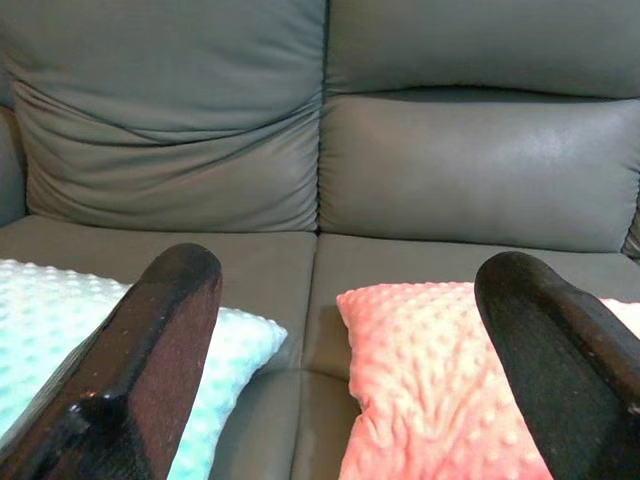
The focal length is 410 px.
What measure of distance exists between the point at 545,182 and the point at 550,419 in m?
0.673

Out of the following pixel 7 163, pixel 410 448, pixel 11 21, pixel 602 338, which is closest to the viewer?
pixel 602 338

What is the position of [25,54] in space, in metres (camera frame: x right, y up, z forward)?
(-0.446, 0.277, 0.601)

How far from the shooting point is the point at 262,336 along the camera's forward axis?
43.9cm

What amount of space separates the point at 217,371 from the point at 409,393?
173mm

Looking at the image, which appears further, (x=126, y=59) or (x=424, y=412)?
(x=126, y=59)

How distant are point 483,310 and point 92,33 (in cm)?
67.5

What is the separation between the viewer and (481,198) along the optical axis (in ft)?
2.165

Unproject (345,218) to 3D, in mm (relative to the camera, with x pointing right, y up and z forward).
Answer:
(36, 38, 710)

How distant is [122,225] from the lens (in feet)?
2.218

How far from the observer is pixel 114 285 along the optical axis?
44.2 cm

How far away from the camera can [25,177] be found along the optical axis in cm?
70.4

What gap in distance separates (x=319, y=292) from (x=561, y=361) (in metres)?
0.526

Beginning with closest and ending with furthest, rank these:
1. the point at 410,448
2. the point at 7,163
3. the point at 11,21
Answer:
the point at 410,448 → the point at 11,21 → the point at 7,163

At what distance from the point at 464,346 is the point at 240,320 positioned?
0.748ft

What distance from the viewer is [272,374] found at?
47.2 cm

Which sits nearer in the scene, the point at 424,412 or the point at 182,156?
the point at 424,412

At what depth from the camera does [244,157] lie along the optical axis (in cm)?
66.9

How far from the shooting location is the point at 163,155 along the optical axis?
2.115ft

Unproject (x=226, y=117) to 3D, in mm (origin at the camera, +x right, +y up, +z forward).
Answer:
(-155, 194, 638)

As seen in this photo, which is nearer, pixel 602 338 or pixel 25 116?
pixel 602 338

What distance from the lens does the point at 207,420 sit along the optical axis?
13.44 inches

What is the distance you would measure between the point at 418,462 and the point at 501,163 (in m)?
0.494
